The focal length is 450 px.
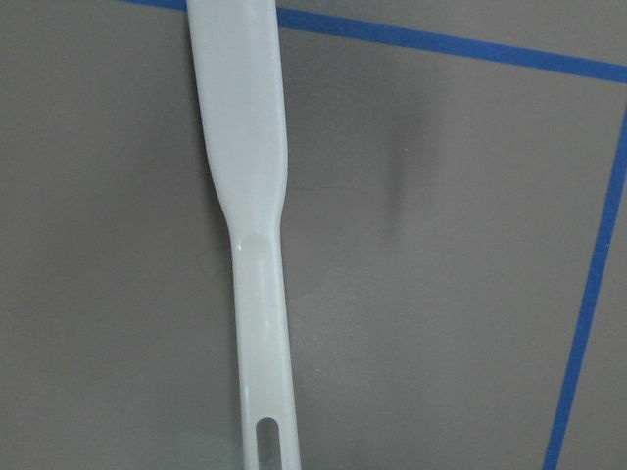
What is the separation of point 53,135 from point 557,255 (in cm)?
30.8

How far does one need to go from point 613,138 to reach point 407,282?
153mm

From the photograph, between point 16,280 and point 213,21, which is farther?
point 16,280

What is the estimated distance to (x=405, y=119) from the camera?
0.26m

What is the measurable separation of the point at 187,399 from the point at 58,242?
12.2 cm

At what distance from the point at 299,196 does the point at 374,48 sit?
0.09m

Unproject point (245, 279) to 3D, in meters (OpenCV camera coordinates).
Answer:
(-0.033, 0.022, 0.213)

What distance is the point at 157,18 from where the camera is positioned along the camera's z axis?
24.5 centimetres

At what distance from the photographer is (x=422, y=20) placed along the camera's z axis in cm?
25.6

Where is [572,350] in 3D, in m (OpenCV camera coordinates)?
(0.169, 0.077, 0.297)

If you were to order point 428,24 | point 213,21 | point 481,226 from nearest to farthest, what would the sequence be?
point 213,21 < point 428,24 < point 481,226

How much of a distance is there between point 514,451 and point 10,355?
0.33 metres

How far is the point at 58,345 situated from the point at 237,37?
0.21 metres

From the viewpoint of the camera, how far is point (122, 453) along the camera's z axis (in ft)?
0.93

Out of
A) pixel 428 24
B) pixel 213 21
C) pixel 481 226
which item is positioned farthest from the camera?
pixel 481 226

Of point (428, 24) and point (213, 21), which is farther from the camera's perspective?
point (428, 24)

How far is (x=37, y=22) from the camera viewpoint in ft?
0.79

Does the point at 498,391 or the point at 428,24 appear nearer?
the point at 428,24

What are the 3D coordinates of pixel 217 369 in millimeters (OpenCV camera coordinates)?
(-60, 84, 280)

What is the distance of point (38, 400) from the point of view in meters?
0.28

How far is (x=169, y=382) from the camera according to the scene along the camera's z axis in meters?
0.28

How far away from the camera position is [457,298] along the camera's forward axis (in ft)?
0.93

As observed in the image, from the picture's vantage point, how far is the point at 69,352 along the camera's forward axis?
272 mm
